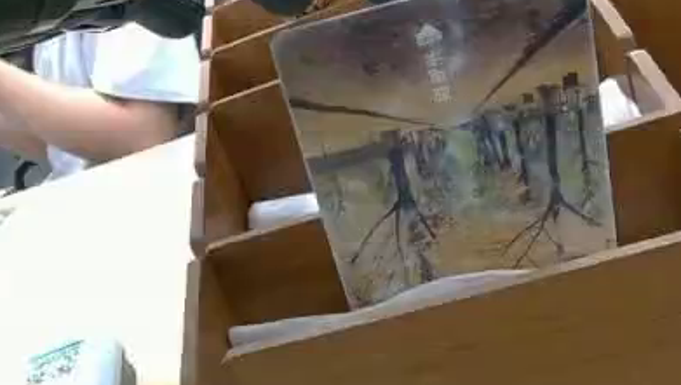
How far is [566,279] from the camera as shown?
0.386ft

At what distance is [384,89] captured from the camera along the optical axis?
0.409 feet

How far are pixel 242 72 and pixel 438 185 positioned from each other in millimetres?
85

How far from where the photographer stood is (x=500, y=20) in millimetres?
119

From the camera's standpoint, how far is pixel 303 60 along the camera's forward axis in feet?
0.402

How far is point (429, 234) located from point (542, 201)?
0.81 inches

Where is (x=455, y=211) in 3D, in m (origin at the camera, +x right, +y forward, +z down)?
(0.020, 0.134, 0.003)

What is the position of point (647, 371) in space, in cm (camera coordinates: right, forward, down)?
(4.9, 12.3, 2.9)

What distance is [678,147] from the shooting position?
134 mm

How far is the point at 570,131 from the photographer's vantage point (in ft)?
0.418

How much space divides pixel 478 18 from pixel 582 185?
3.5cm

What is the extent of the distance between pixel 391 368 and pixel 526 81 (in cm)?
5.2

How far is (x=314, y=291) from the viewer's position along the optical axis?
0.148 meters

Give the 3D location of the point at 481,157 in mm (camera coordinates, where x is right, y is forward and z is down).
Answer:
(24, 130, -6)

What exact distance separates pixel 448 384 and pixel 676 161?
0.056m

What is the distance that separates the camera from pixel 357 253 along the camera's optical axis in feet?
0.456

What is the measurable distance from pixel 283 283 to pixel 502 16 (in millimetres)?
65

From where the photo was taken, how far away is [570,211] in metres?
0.134
